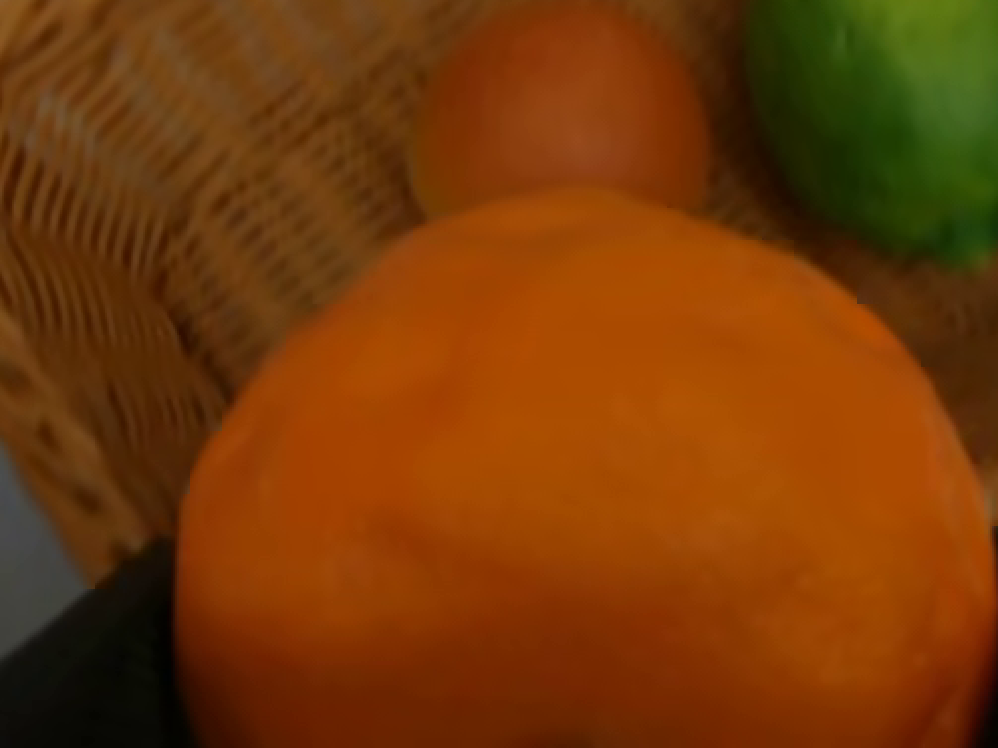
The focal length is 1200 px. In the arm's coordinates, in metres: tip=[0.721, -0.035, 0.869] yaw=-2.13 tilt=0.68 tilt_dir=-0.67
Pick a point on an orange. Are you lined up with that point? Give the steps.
Orange: at (580, 473)
Spot straight below the gripper: (580, 574)
Error right in the picture ≈ -0.005 m
Error up in the picture ≈ 0.005 m
Picture right, in the arm's axes = (cos(yaw), sin(yaw)) = (cos(-2.13), sin(-2.13)) = (-0.531, -0.848)
Picture up, in the arm's axes = (-sin(yaw), cos(yaw)) = (0.848, -0.531)
Move = error right × picture right + error up × picture up = -0.005 × (-0.531, -0.848) + 0.005 × (0.848, -0.531) = (0.007, 0.002) m
Target = tip + move = (0.721, -0.035) + (0.007, 0.002) = (0.728, -0.033) m
Length of the move = √(0.007² + 0.002²) = 0.007 m
Lined up (within 0.02 m)? 0.007 < 0.02, so yes
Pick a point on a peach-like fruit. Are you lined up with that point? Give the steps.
Peach-like fruit: at (560, 108)
Spot straight below the gripper: (580, 574)
Error right in the picture ≈ 0.008 m
Error up in the picture ≈ 0.091 m
Picture right, in the arm's axes = (cos(yaw), sin(yaw)) = (cos(-2.13), sin(-2.13)) = (-0.531, -0.848)
Picture up, in the arm's axes = (-sin(yaw), cos(yaw)) = (0.848, -0.531)
Move = error right × picture right + error up × picture up = 0.008 × (-0.531, -0.848) + 0.091 × (0.848, -0.531) = (0.073, -0.055) m
Target = tip + move = (0.721, -0.035) + (0.073, -0.055) = (0.794, -0.090) m
Length of the move = √(0.073² + (-0.055)²) = 0.091 m
Lined up (within 0.02 m)? 0.091 ≥ 0.02, so no
